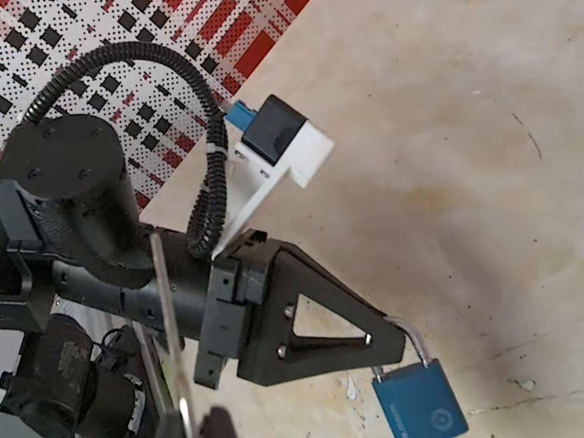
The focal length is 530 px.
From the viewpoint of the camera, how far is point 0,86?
629mm

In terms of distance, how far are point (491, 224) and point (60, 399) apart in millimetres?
369

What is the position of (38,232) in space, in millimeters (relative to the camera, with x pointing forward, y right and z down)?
(274, -141, 8)

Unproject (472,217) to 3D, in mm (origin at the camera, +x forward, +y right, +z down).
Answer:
(428, 127, -4)

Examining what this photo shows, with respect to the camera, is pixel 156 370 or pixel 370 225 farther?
pixel 156 370

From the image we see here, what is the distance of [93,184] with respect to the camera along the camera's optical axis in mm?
245

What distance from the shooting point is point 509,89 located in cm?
45.5

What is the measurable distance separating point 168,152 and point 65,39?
0.223 m

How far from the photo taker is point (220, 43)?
0.749m

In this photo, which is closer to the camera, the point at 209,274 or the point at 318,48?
the point at 209,274

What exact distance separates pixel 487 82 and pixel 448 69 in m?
0.043

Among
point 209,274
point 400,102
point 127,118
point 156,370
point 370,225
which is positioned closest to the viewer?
point 209,274

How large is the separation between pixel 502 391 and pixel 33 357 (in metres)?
0.357

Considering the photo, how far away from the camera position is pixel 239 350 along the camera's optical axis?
0.282 metres

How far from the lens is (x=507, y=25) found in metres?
0.486

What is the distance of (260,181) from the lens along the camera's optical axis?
0.972 ft

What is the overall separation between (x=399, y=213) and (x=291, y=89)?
241 millimetres

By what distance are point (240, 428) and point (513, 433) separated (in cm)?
21.3

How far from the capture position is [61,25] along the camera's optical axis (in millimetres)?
631

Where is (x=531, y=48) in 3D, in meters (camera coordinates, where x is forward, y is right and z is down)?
(0.460, 0.187, -0.132)

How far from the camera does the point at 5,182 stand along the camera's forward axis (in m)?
0.246

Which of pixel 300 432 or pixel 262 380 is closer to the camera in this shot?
pixel 262 380

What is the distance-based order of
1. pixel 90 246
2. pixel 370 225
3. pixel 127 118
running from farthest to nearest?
pixel 127 118 → pixel 370 225 → pixel 90 246
